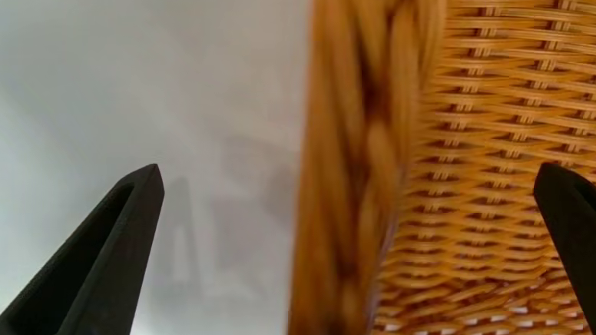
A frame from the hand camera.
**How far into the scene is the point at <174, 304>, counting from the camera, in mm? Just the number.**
176

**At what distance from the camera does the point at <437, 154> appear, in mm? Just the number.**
165

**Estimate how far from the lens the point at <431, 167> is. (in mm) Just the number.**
167

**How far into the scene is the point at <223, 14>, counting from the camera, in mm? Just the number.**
138

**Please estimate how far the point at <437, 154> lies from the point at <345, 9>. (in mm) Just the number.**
57

